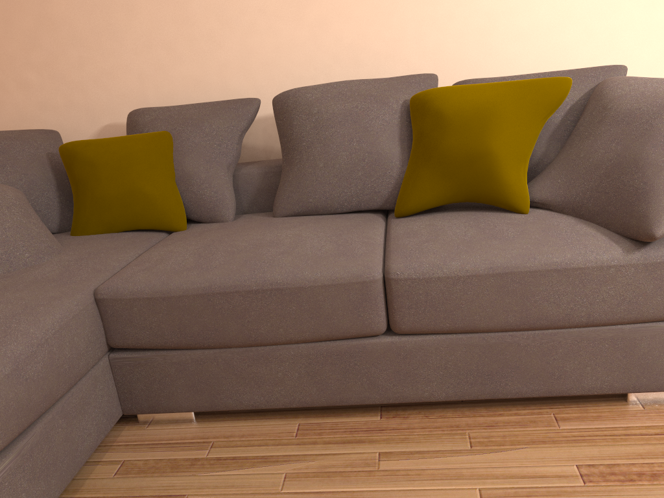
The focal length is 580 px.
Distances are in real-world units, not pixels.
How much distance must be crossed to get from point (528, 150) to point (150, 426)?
5.69 ft

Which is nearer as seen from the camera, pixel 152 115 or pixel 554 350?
pixel 554 350

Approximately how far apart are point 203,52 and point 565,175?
2003 millimetres

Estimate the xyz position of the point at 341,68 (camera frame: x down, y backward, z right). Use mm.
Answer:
(-954, -3039, 50)

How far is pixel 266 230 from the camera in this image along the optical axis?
2.31m

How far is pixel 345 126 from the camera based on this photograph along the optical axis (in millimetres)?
2472

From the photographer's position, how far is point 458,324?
1.85 metres

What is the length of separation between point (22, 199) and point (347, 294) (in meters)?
1.56

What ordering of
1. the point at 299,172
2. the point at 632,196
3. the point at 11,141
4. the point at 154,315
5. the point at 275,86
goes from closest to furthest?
the point at 632,196, the point at 154,315, the point at 299,172, the point at 11,141, the point at 275,86

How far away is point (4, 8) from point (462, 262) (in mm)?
2895

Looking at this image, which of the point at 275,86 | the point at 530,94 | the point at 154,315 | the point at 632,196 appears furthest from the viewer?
the point at 275,86

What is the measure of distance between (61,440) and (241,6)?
2.26 metres

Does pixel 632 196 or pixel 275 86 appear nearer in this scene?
pixel 632 196

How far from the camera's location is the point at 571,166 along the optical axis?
80.9 inches

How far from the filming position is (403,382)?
6.37 feet

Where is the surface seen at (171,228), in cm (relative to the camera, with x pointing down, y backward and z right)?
(-9, -262, -73)

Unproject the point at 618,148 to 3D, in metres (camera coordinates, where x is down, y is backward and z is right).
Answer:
(-0.33, -1.90, 0.95)

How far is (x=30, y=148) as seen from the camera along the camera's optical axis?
280 cm

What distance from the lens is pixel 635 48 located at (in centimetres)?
286

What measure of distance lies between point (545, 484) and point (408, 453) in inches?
16.0

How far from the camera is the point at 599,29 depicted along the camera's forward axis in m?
2.85

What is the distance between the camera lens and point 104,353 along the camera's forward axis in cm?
202

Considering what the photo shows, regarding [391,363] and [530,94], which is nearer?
[391,363]
